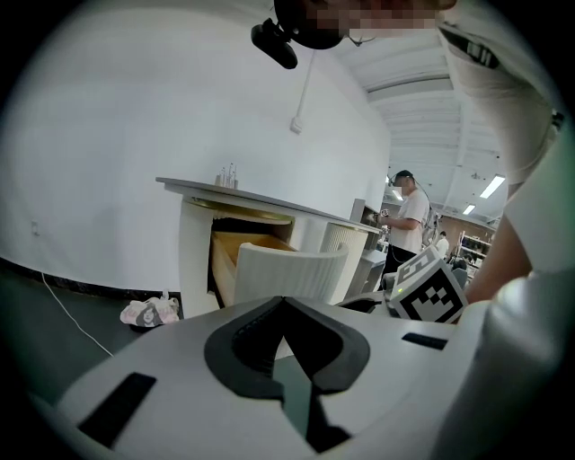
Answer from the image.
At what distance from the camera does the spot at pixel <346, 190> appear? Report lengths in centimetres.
135.6 centimetres
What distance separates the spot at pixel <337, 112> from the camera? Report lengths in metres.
1.021 metres
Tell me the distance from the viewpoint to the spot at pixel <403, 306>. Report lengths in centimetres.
10.0 centimetres
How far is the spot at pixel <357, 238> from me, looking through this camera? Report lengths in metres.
0.826 metres
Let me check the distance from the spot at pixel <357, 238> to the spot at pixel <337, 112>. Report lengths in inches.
47.4 inches
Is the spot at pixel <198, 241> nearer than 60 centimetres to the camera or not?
yes
